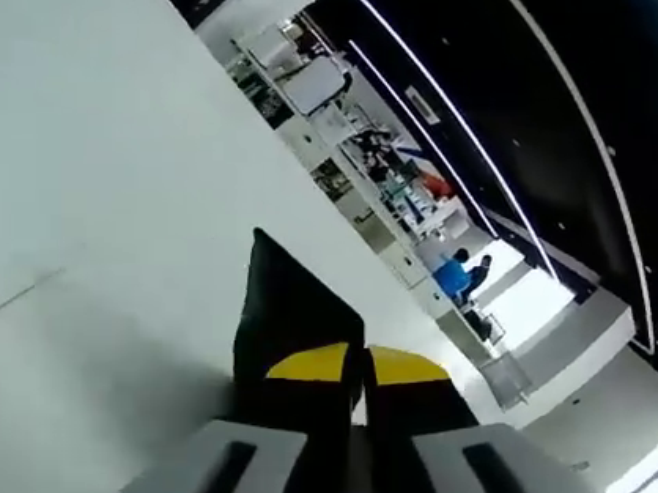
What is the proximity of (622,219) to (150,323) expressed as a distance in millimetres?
3990

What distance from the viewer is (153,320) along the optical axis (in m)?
0.193

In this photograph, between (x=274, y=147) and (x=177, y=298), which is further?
(x=274, y=147)

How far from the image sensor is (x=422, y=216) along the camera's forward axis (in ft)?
19.939

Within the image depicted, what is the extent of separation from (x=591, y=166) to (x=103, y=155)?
372.9 cm

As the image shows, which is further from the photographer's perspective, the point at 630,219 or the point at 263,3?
the point at 630,219

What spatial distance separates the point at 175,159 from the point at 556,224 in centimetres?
504.6

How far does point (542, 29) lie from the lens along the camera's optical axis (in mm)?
1846

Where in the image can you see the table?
[40, 151]

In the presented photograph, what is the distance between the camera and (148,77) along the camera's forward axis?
0.390 metres

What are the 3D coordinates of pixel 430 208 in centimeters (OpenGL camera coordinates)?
(192.8, 70.0, -607.8)

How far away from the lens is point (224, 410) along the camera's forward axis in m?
0.192

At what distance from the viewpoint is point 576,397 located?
3.623 meters

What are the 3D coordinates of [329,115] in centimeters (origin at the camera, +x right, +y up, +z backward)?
(-0.2, 88.1, -212.8)

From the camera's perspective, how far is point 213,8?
166.8 centimetres

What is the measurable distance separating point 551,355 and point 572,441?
1515mm

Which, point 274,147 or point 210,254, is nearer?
point 210,254

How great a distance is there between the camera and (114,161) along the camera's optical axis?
24.0 centimetres
